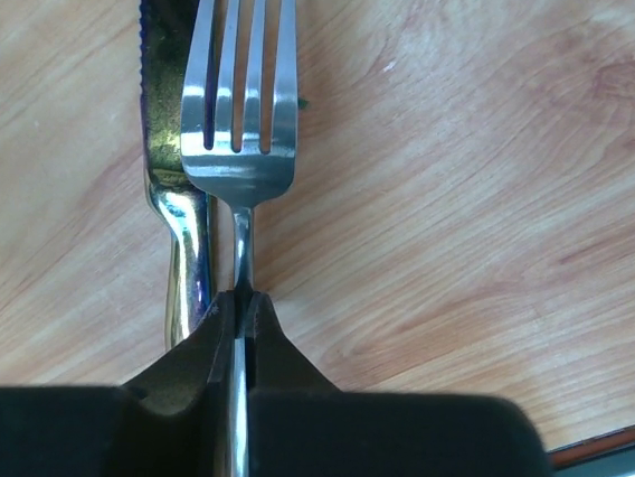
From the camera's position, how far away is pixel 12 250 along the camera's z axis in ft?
0.481

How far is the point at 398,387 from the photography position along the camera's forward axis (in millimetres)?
168

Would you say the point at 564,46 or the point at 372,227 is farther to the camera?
the point at 372,227

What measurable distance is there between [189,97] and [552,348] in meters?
0.133

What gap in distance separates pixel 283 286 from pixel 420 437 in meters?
0.120

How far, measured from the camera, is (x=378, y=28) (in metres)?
0.119

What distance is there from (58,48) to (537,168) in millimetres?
130

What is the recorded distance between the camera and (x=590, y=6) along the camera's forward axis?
0.117 metres

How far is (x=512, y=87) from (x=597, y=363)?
0.094 m

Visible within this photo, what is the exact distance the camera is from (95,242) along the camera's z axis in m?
0.145

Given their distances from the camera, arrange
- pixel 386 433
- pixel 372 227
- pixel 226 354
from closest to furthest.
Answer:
pixel 386 433 → pixel 226 354 → pixel 372 227

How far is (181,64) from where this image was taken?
116 millimetres

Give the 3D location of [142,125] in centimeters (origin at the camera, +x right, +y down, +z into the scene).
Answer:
(-4.8, -3.1, 12.9)

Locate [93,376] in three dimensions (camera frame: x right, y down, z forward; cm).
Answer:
(-8.3, 5.1, 16.9)

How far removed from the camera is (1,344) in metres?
0.164

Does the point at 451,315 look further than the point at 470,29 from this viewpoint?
Yes

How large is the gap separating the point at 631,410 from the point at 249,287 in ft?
0.441

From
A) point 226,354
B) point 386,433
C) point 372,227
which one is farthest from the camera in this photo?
point 372,227

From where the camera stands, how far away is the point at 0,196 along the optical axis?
138 millimetres

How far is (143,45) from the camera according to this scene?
116 mm

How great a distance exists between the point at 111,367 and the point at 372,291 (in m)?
0.098

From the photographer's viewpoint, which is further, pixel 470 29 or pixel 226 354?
pixel 470 29

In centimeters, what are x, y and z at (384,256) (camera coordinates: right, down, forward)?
(1.9, 0.6, 14.6)
